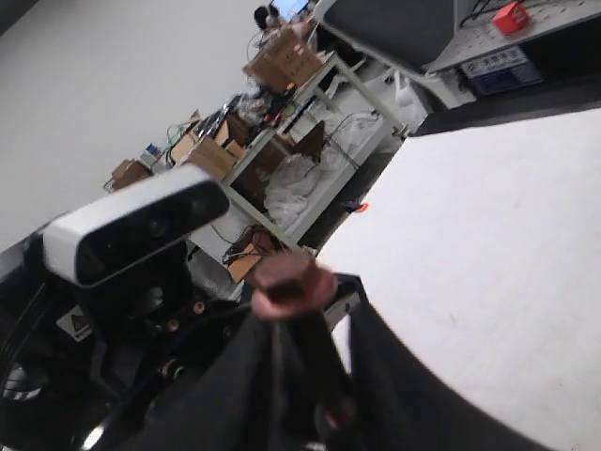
Operator: distance the surface at (375, 32) and the surface at (215, 43)
[millimetres]
Robot: 2655
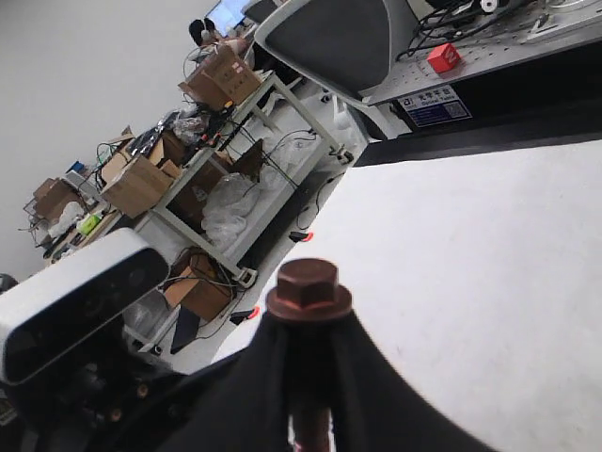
Operator: distance the surface at (588, 27) and the surface at (538, 276)
[millimetres]
Robot: 299
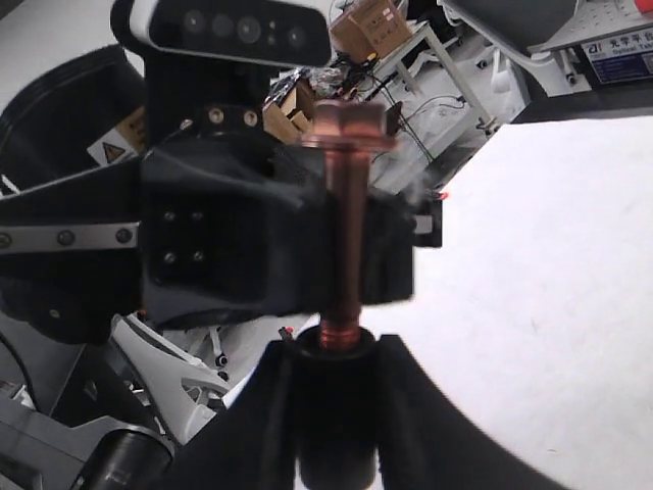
Operator: distance the surface at (346, 146) and the surface at (417, 471)
[millimetres]
Robot: 54
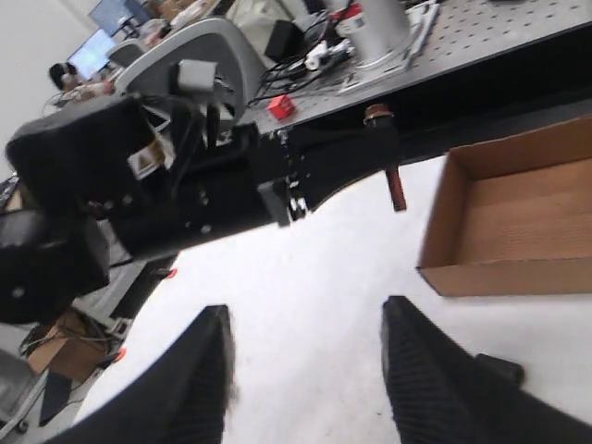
Operator: distance the surface at (44, 259) and the surface at (305, 110)
[millimetres]
Robot: 562
